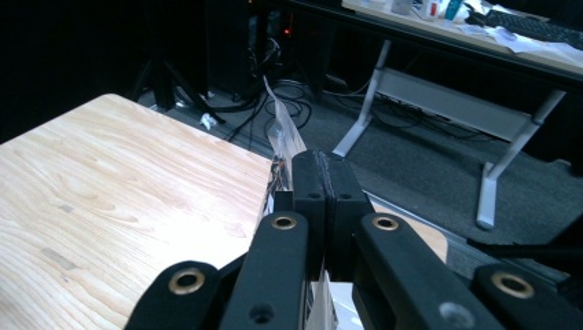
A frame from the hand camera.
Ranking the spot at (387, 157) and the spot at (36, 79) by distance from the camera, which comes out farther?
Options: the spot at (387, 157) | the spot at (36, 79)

the spot at (387, 157)

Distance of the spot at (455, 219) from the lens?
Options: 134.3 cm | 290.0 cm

134.3 cm

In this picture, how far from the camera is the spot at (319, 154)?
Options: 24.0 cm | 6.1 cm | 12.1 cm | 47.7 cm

12.1 cm

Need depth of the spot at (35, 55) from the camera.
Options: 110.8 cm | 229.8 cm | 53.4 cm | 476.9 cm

110.8 cm

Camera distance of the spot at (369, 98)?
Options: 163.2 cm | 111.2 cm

163.2 cm

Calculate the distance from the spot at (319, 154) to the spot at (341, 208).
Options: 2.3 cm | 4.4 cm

4.4 cm

